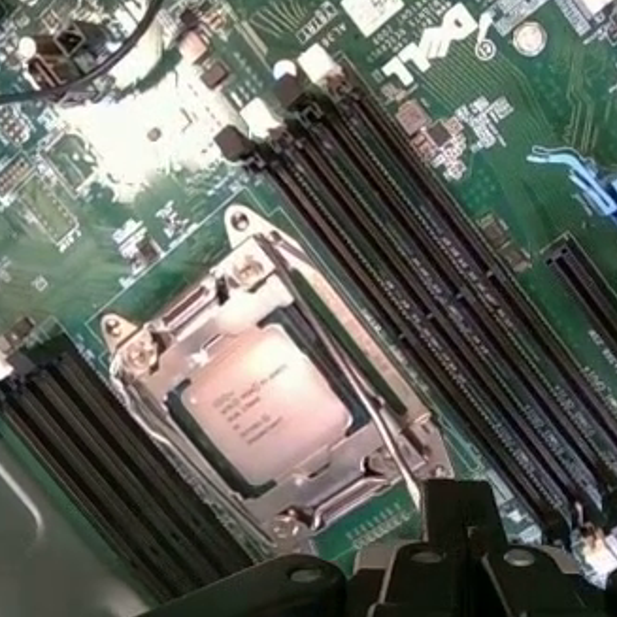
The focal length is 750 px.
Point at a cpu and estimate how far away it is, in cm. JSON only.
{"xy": [255, 402], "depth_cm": 21.9}
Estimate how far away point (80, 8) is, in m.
0.207
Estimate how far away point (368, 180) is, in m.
0.199
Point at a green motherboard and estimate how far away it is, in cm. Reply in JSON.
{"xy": [417, 102], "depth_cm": 19.6}
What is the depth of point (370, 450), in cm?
21.7
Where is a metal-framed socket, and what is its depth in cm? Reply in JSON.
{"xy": [151, 382], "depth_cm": 22.7}
